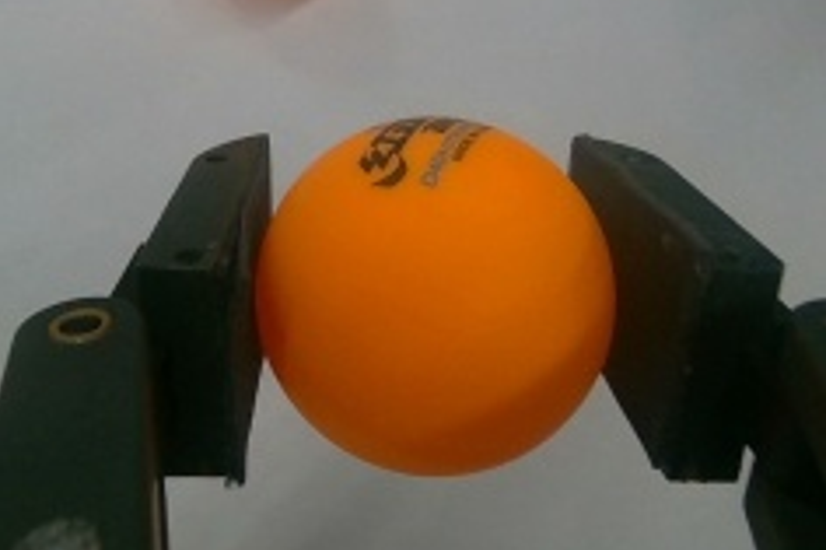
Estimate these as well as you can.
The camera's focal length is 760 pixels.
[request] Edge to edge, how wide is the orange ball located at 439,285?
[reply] 4.0 cm
